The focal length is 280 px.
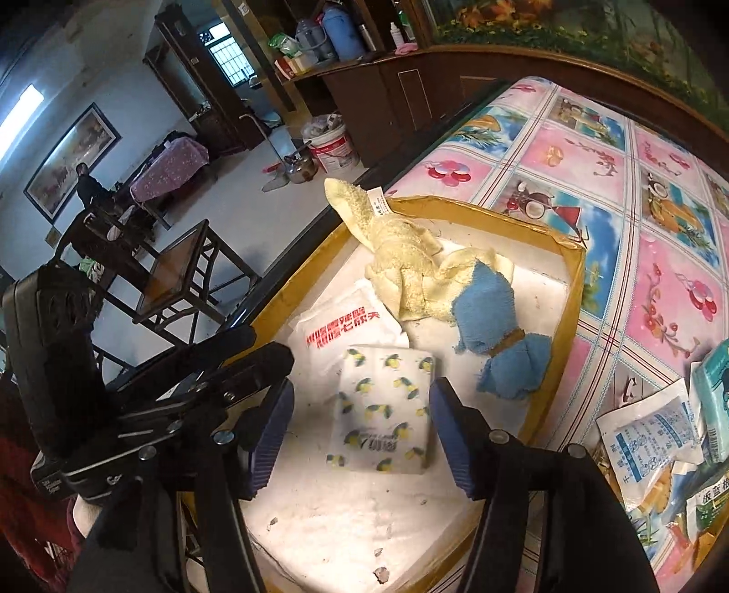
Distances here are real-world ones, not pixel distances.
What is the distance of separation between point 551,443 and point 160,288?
1292 mm

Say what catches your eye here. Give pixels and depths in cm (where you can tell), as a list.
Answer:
- shallow yellow-rimmed box [565,292]
- blue cloth [497,329]: 14.1 cm
- yellow towel [401,256]: 17.5 cm
- teal pack [716,397]
- lemon-print tissue pack [387,411]: 14.9 cm
- table [656,192]

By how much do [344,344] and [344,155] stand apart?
1765 millimetres

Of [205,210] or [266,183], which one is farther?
[205,210]

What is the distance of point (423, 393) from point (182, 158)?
11.682 ft

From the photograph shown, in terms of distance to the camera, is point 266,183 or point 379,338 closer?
point 379,338

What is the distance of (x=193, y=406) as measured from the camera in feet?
0.31

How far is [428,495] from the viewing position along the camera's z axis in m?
0.13

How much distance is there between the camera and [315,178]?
1.83m

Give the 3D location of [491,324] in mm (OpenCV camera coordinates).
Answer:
(71, 8, 142)

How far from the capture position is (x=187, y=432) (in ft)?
0.26

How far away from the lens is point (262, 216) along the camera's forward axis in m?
1.82

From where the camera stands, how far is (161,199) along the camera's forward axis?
2.82 metres

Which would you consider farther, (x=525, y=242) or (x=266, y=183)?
(x=266, y=183)

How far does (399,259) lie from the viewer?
0.574 ft

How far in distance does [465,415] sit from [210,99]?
377.7 cm

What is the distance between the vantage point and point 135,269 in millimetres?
975

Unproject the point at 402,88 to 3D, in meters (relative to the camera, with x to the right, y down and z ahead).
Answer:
(0.196, -1.058, 1.030)
